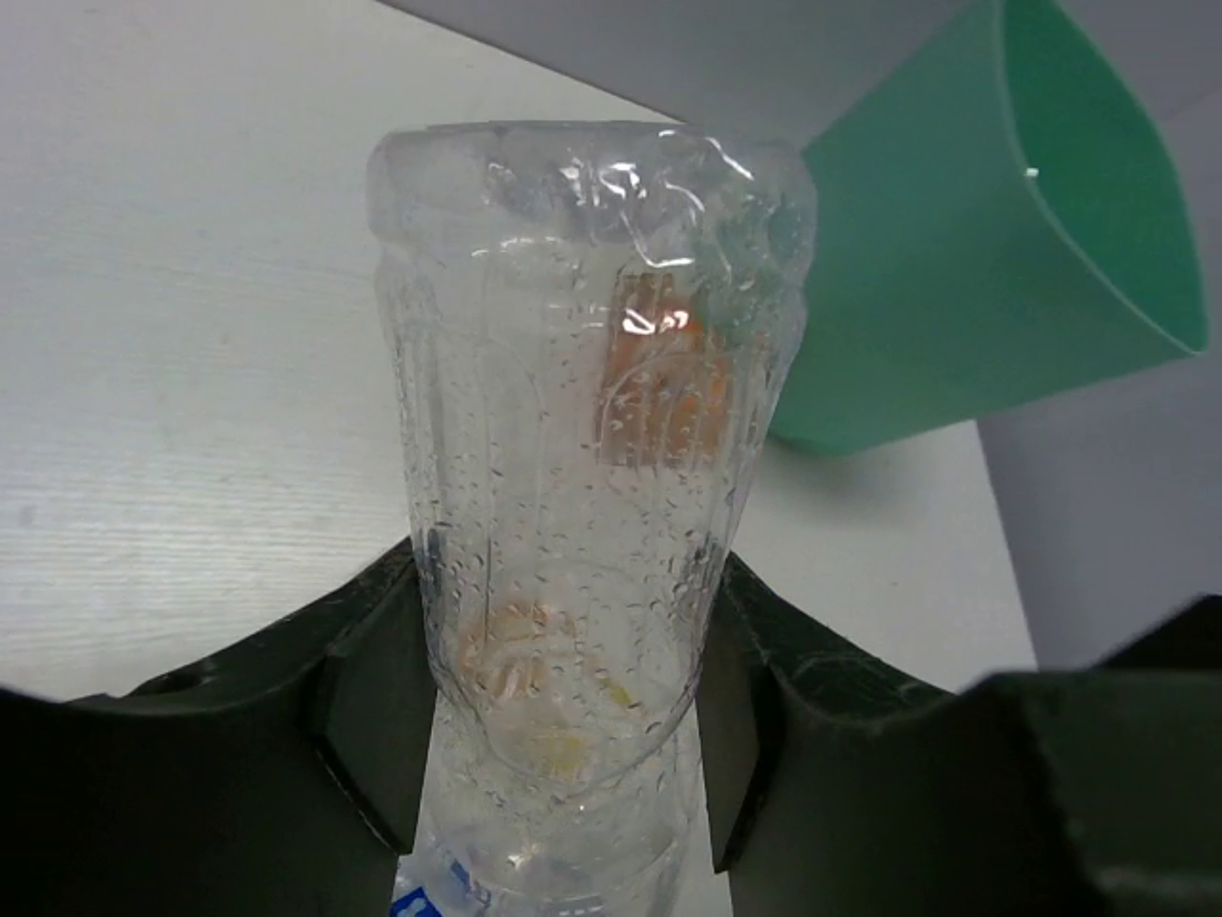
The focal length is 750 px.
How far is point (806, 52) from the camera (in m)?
0.579
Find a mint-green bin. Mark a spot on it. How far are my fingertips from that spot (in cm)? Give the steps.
Where the fingertips would meet: pixel (569, 550), depth ≈ 14.9 cm
Mint-green bin: pixel (993, 249), depth ≈ 37.3 cm
Ahead = object depth − fingertip depth = 37.3 − 14.9 = 22.4 cm
Right of the fingertips ≈ 20.5 cm
Down from the fingertips ≈ -12.5 cm
Total distance = √(ahead² + right² + down²) = √(22.4² + 20.5² + (-12.5)²) = 32.8 cm
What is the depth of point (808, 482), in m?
0.594
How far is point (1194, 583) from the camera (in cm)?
65.8
